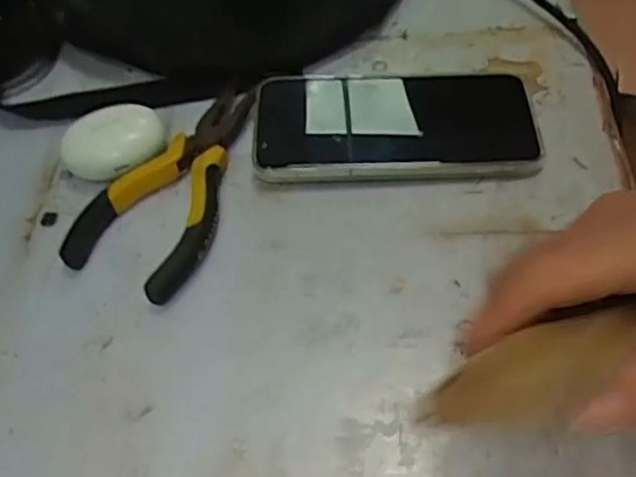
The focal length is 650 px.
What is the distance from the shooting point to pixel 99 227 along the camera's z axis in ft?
1.176

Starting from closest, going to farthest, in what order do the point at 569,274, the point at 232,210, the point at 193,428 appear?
the point at 569,274
the point at 193,428
the point at 232,210

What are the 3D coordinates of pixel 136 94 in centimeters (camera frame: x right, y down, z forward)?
(-12.2, -9.7, 43.8)

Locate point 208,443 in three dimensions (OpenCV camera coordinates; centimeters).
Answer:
(-4.8, 9.1, 28.8)

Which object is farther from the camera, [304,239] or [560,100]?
[560,100]

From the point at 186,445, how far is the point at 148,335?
0.060 metres

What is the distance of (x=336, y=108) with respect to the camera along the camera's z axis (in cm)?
41.9

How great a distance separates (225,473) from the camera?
280 mm

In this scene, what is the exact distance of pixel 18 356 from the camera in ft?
1.050

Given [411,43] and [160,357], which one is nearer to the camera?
[160,357]

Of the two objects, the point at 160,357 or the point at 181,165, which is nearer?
the point at 160,357

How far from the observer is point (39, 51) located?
447mm

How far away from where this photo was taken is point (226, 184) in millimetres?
374

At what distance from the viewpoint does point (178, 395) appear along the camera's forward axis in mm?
303

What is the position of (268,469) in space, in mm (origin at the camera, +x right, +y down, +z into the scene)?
(-21, 99, 278)

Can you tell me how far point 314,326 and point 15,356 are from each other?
147 millimetres

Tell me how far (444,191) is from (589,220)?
0.445 ft

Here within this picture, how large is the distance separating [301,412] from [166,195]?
0.157 meters

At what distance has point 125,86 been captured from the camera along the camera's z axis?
43.7cm

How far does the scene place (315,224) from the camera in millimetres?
353

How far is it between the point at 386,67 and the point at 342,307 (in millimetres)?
191

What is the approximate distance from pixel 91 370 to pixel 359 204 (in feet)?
0.534

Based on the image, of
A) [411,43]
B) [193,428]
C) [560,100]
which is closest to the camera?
[193,428]
